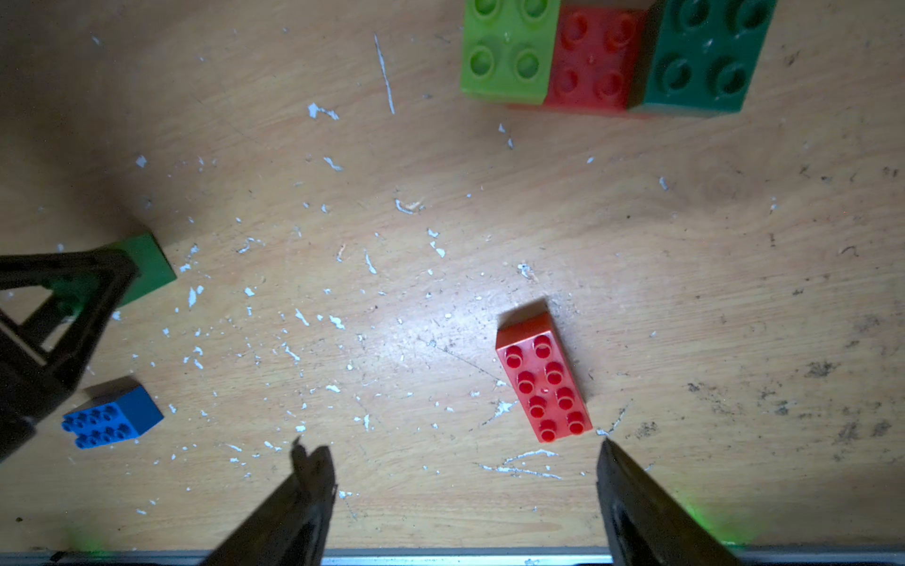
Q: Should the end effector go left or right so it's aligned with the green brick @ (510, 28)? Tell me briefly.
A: Easy: right.
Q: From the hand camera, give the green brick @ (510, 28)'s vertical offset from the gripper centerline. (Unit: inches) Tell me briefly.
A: Around 4.4 inches up, I think.
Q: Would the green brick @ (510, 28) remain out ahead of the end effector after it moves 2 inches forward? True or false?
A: true
